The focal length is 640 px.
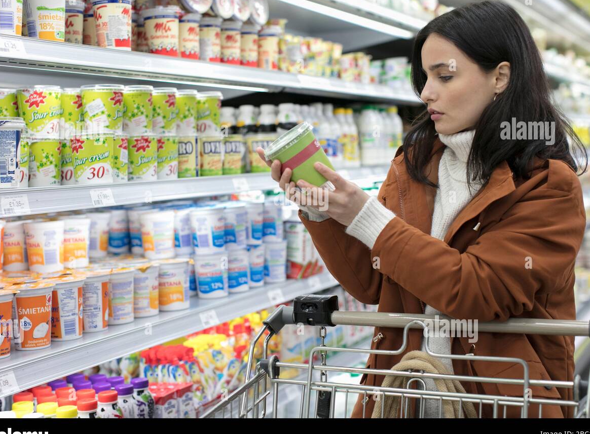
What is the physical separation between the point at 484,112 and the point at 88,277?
3.76 feet

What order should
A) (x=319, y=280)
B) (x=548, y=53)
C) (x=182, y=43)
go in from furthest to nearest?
(x=548, y=53), (x=319, y=280), (x=182, y=43)

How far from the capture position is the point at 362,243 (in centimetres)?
144

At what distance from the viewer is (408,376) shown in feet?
3.84

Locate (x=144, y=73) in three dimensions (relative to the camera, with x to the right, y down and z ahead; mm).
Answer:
(-506, -484, 2178)

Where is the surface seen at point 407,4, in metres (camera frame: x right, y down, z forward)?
(0.57, -1.07, 3.24)

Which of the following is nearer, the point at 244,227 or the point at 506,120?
the point at 506,120

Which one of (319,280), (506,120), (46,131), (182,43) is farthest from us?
(319,280)

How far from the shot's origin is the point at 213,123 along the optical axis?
2.29 metres

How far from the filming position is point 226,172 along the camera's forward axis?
7.70ft

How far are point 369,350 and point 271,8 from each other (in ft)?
7.26

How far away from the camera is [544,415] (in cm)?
125

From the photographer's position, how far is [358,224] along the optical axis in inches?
49.9

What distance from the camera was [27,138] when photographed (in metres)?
1.68

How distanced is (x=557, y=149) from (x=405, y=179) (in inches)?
12.8

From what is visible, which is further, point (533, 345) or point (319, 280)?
point (319, 280)

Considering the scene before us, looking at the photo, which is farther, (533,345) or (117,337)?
(117,337)

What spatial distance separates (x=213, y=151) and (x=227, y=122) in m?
0.41

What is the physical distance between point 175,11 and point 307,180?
3.42ft

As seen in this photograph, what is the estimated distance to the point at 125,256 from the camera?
86.9 inches

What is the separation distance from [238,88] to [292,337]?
3.69 ft

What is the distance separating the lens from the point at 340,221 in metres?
1.30

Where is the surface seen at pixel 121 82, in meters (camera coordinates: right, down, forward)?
(-0.67, -0.52, 2.50)
